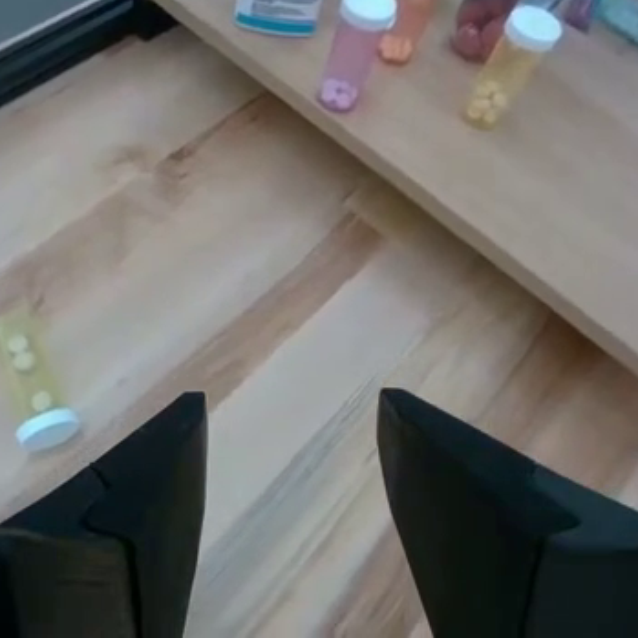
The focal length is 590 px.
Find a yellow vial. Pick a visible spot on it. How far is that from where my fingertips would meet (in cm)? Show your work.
Where the fingertips would meet: at (292, 418), depth ≈ 11.0 cm
Yellow vial: at (531, 37), depth ≈ 28.4 cm
Forward = object depth - fingertip depth = 28.4 - 11.0 = 17.4 cm
Right of the fingertips ≈ 13.2 cm
Down from the fingertips ≈ -15.3 cm
Distance = sqrt(forward^2 + right^2 + down^2) = sqrt(17.4^2 + 13.2^2 + (-15.3)^2) = 26.7 cm
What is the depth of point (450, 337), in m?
0.326
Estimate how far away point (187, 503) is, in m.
0.083
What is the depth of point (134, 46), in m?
0.397
